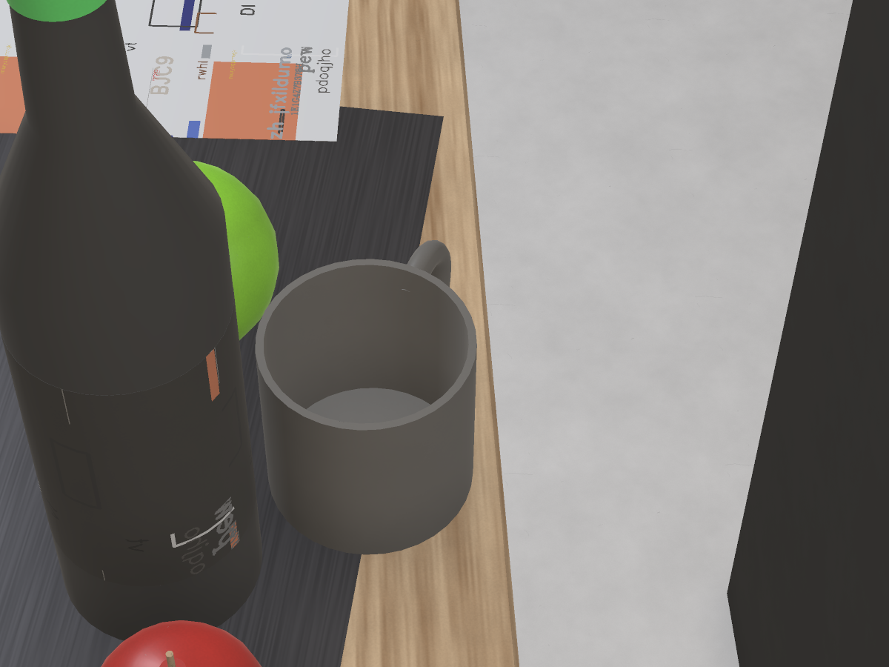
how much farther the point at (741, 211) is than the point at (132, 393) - 139.7 centimetres
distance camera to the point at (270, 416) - 74.0 centimetres
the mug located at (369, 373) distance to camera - 81.3 centimetres
